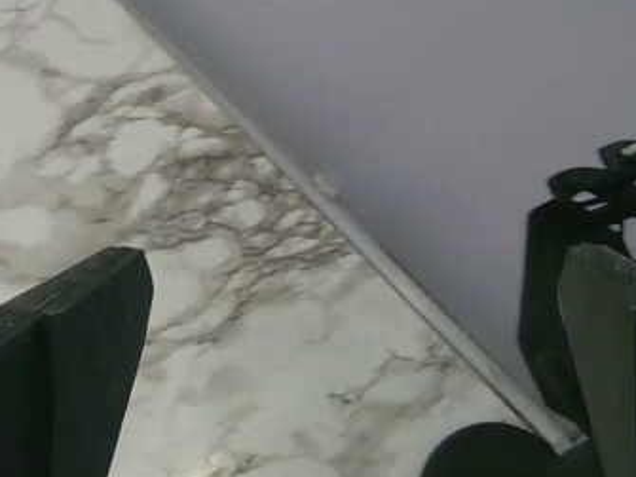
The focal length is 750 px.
Is the point at column 200, row 8 less than 0.4 metres away from where the picture was taken? True or false?
Answer:
False
What is the distance between the camera and the point at column 361, row 316, in meters? Number only.
Answer:
0.533
How far from the camera would you say the point at column 538, row 175 is, in meters? Number only.
Answer:
0.435
